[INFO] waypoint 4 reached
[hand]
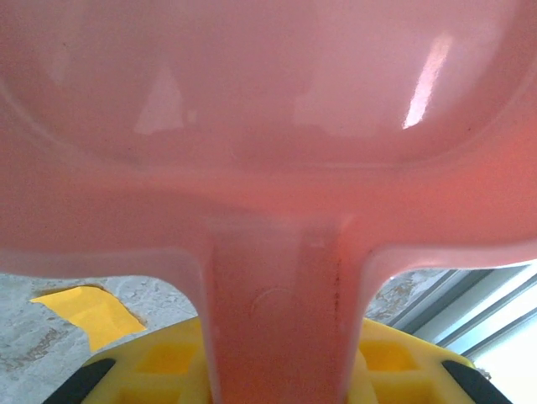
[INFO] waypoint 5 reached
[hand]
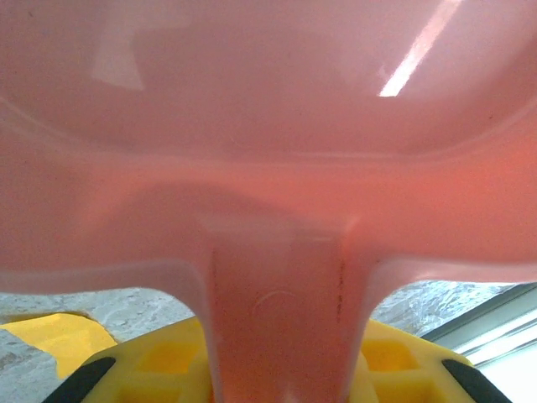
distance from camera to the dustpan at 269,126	2.9 in
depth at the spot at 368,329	2.9 in
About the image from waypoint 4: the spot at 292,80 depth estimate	2.8 in
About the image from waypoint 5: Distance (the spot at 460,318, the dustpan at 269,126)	7.7 in
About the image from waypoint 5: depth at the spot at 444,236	2.2 in
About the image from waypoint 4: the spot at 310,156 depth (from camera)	3.0 in
